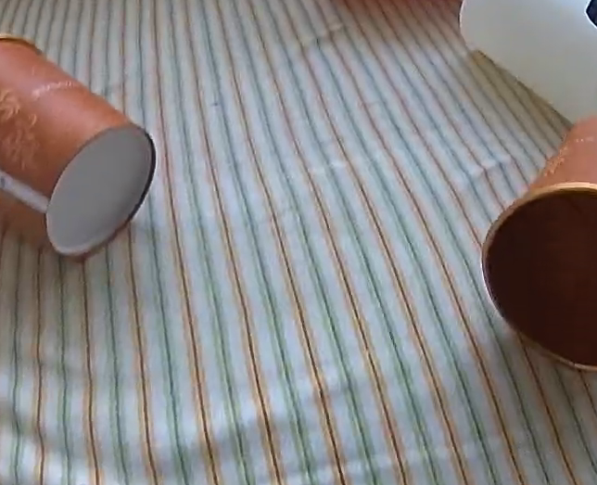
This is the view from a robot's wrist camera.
The camera sees the spot at pixel (223, 387) at a depth of 18.1 centimeters.
Comparing the spot at pixel (82, 278) and the spot at pixel (147, 41), the smaller distance from the camera belongs to the spot at pixel (82, 278).
Comparing how far the spot at pixel (73, 185) and the spot at pixel (88, 24) are from the camera, the nearer is the spot at pixel (73, 185).
Going straight from the spot at pixel (147, 41) to the spot at pixel (88, 24) covers 5.1 centimeters.
The scene depth at the spot at pixel (209, 20) is 32.2 centimeters.
The camera sees the spot at pixel (228, 261) at a depth of 21.1 centimeters.
From the spot at pixel (223, 387) to the spot at pixel (73, 185) it is 8.5 centimeters.
